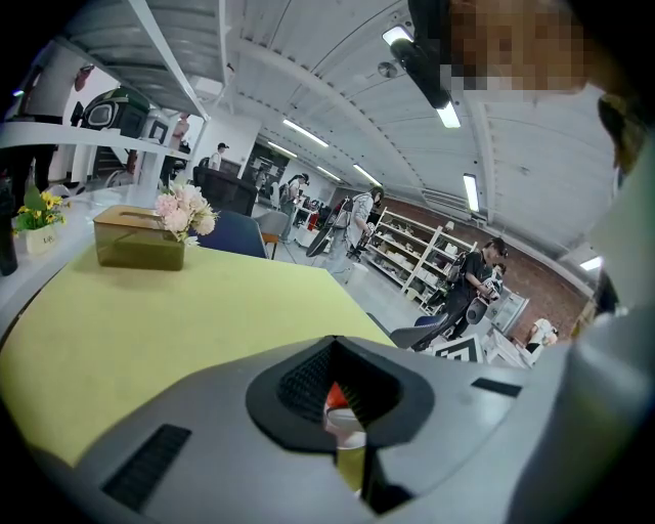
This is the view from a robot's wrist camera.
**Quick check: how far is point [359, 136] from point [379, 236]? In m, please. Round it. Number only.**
3.04

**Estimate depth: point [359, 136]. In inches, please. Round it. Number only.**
116

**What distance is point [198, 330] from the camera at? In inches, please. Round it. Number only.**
8

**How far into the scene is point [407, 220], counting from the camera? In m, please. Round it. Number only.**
4.35

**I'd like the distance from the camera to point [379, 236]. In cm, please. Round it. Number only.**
498

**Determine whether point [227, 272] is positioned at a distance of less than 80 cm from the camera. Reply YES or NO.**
YES.

